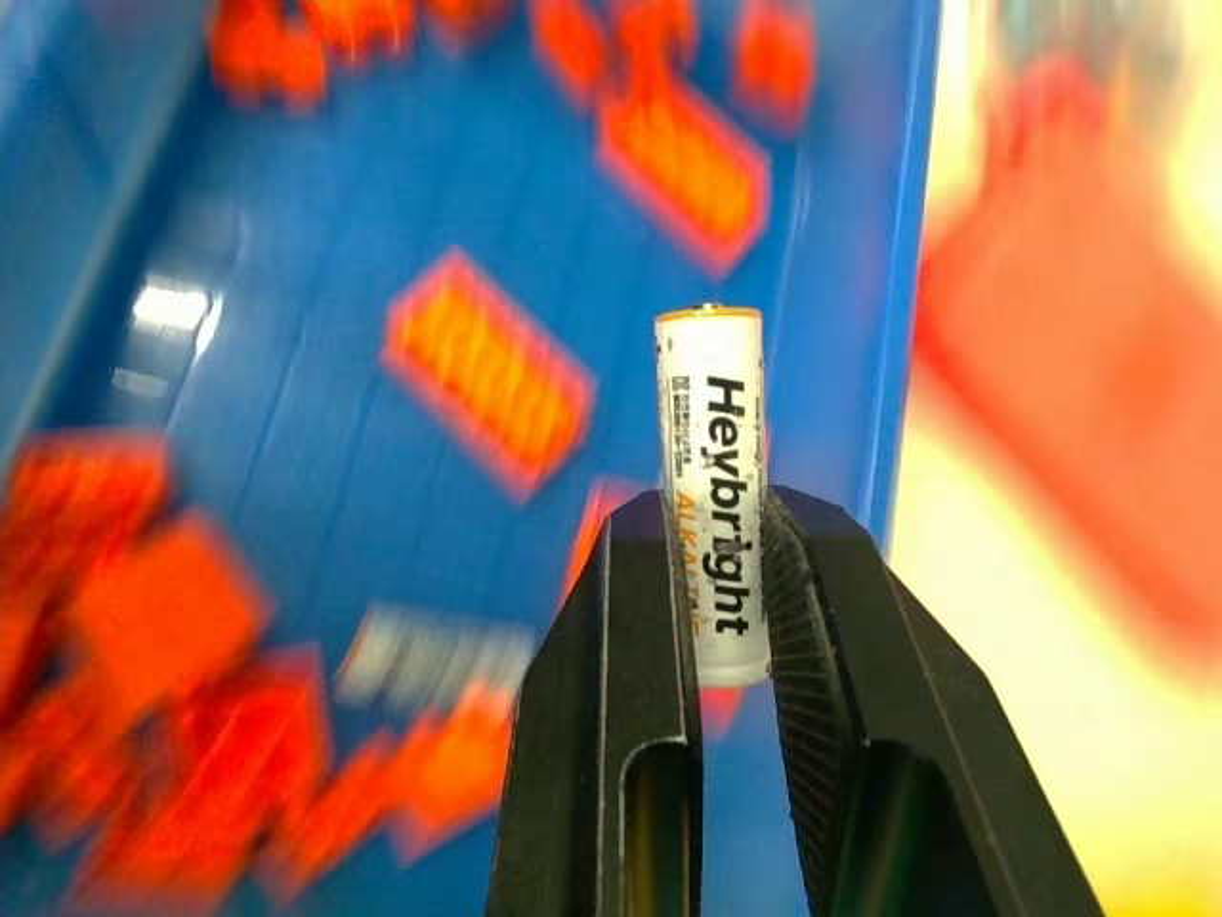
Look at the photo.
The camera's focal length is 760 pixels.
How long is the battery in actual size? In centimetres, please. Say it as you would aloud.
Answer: five centimetres
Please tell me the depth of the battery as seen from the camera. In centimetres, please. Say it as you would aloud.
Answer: nine centimetres
